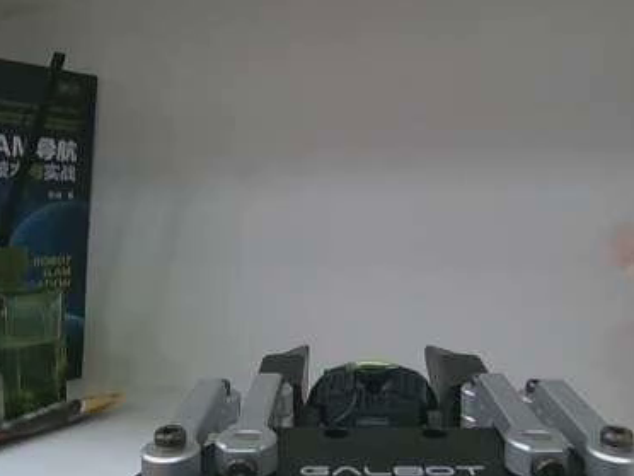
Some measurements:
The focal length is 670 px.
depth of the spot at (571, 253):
15.2 in
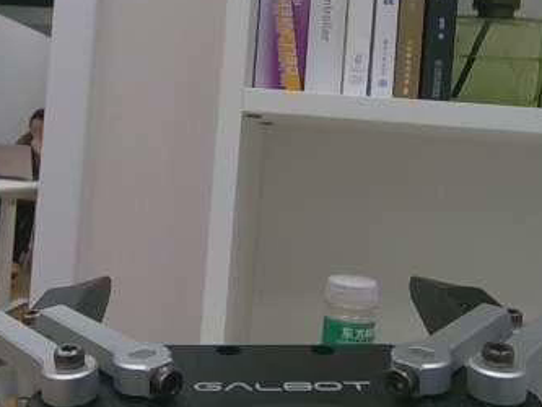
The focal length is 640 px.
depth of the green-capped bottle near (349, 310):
19.8 in
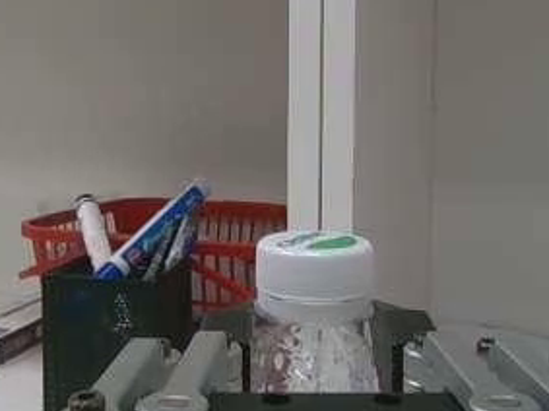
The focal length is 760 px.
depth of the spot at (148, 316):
17.4 in
